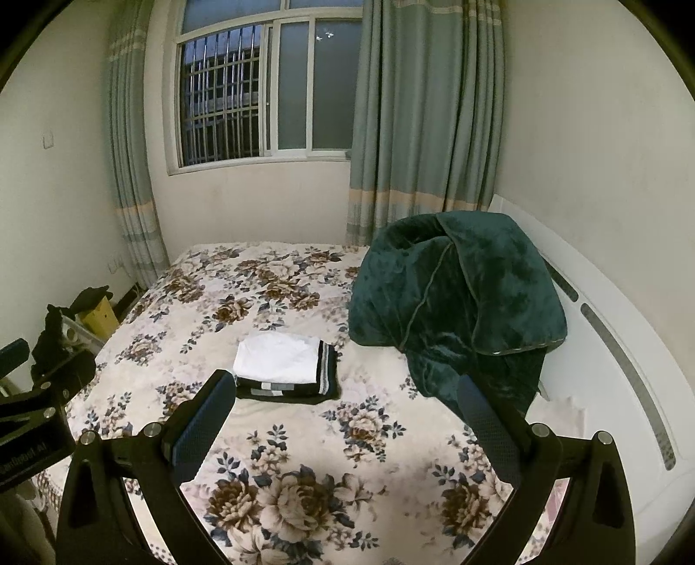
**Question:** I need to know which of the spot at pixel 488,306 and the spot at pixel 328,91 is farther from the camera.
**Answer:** the spot at pixel 328,91

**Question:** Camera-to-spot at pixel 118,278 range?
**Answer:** roughly 64.0 in

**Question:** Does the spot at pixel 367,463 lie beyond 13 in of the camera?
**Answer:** yes

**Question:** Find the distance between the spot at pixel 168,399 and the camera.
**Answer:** roughly 27.9 in

